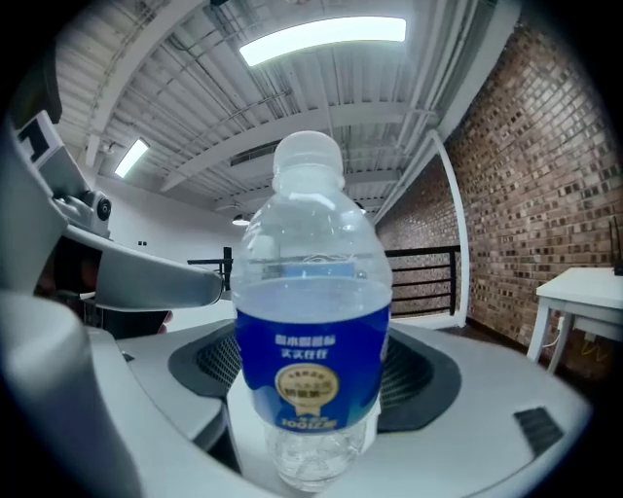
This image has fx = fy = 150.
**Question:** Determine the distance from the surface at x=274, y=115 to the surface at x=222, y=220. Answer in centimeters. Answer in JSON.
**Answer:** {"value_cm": 367}

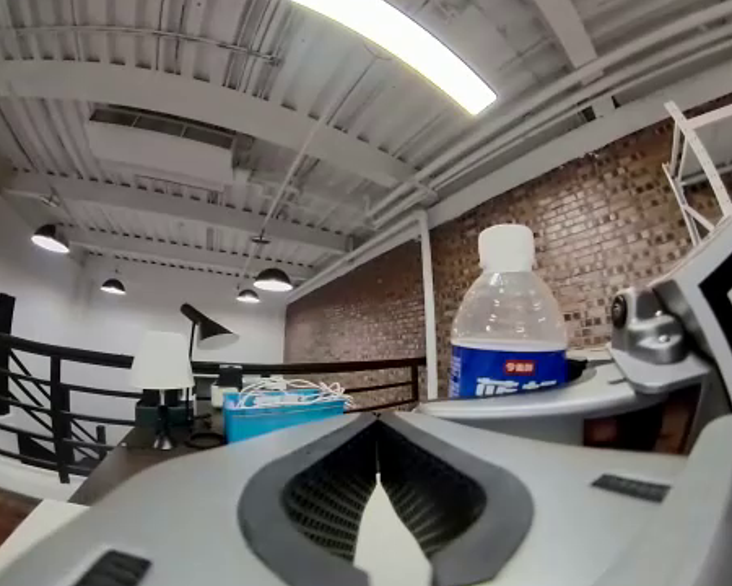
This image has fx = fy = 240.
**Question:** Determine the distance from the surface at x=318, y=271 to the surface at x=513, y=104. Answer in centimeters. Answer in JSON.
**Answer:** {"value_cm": 420}

